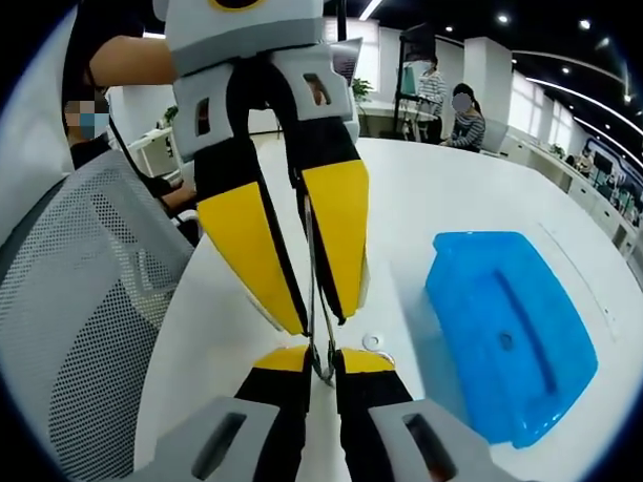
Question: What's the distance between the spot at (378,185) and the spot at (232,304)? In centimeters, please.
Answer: Somewhere around 28 cm.

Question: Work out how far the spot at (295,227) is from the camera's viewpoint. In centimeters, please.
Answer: Somewhere near 26 cm.

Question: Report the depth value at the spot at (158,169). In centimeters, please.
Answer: 269 cm, roughly.

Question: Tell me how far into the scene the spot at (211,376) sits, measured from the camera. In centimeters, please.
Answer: The depth is 12 cm.

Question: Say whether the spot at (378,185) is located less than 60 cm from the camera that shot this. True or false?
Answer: true

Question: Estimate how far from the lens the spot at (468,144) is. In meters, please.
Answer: 1.57 m or so.

